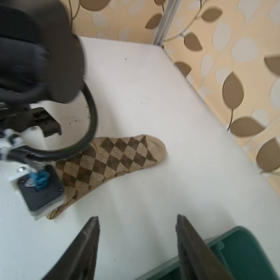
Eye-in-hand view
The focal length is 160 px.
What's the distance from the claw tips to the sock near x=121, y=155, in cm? 24.8 centimetres.
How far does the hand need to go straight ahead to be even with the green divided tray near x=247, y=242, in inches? 3.5 inches.
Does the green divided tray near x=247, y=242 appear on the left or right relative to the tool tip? Right.
